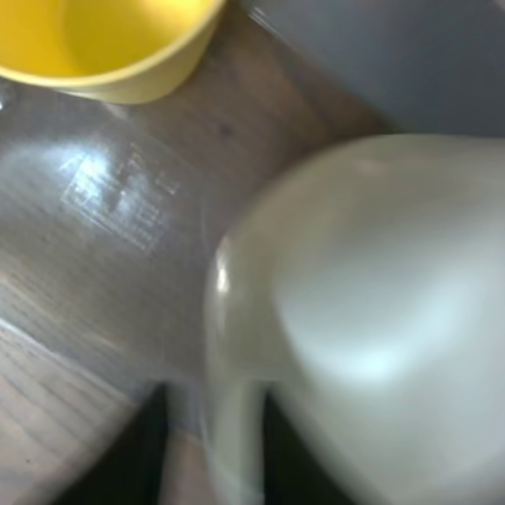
**What is the distance that the fingertips are from the yellow bowl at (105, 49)? (Unit: metres) Return JSON.**
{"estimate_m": 0.138}

